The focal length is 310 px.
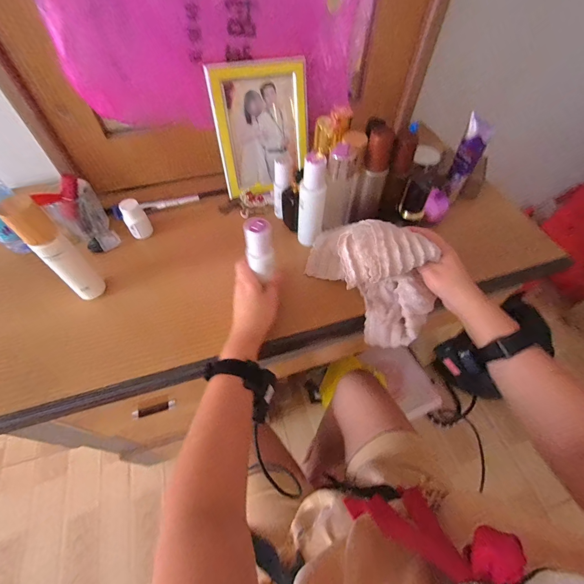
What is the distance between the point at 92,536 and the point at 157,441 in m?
0.443

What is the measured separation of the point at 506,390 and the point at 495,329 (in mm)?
77

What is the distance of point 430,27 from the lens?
20.84 inches

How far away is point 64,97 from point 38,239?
0.255m

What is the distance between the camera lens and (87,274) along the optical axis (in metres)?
0.459

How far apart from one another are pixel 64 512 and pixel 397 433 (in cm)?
103.9

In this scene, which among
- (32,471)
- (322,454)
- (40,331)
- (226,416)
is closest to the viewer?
(226,416)

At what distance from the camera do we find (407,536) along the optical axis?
26.7 centimetres

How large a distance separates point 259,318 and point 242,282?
0.192ft

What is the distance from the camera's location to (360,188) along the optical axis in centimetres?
49.2

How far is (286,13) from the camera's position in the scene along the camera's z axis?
477 millimetres

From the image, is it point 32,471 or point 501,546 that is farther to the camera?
point 32,471

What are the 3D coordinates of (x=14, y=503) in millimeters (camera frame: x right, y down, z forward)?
(-866, 661, 959)

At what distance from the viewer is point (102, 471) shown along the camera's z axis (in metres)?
0.969

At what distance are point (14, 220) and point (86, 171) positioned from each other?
249 millimetres

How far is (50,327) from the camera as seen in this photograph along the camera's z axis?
472 mm

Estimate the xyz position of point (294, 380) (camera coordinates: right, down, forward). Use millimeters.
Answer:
(10, 319, 1104)

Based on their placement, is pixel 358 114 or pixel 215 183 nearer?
pixel 215 183

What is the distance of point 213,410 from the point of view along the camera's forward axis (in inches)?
12.02

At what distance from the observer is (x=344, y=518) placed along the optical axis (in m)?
0.383

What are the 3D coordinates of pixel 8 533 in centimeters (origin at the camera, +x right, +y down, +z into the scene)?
(-85.1, 72.3, 92.2)

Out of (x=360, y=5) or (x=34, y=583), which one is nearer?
(x=360, y=5)

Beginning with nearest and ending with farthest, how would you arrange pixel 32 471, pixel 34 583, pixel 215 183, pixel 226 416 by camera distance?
1. pixel 226 416
2. pixel 215 183
3. pixel 34 583
4. pixel 32 471
